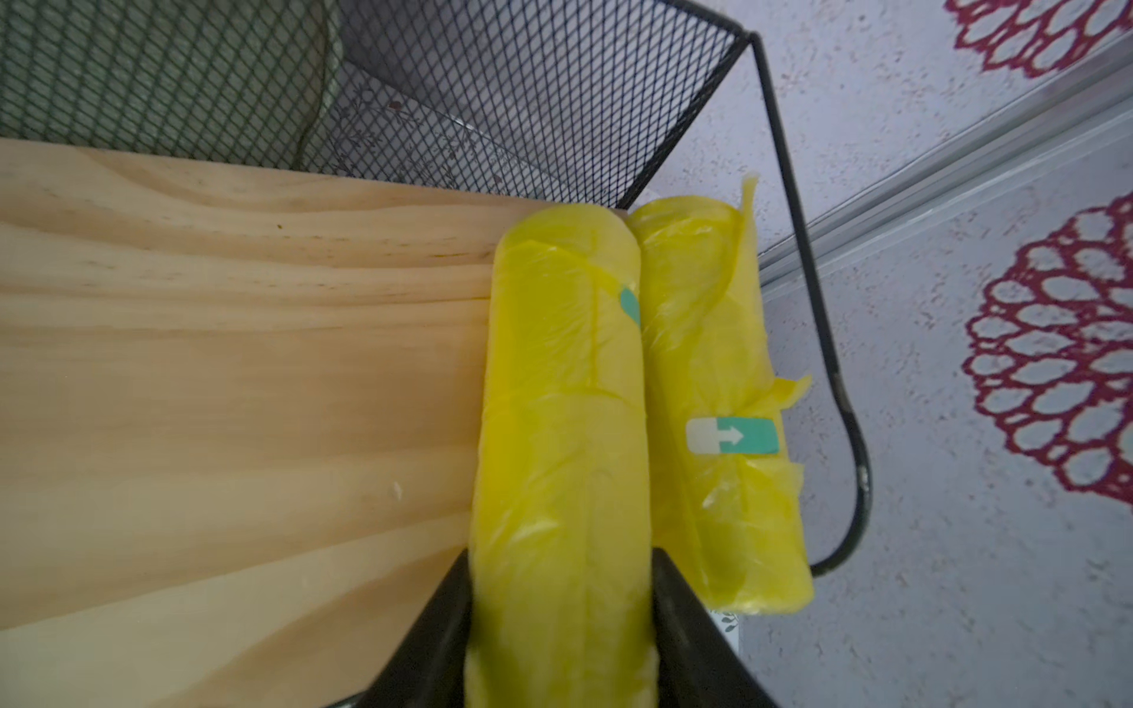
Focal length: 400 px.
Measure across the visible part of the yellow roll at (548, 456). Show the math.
Physical size ≈ 4.1 cm
Opposite edges: (480, 456), (646, 456)
Apparent size = 646 − 480 = 166 px
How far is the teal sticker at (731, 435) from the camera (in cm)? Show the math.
Physical size ≈ 2.8 cm
Opposite edges: (686, 435), (777, 435)
Apparent size = 777 − 686 = 91 px
Depth = focal length × physical size ÷ apparent size = 400 × 2.8 ÷ 91 = 12.3 cm
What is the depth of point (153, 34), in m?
0.121
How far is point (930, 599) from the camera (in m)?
0.293
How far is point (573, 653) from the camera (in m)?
0.072
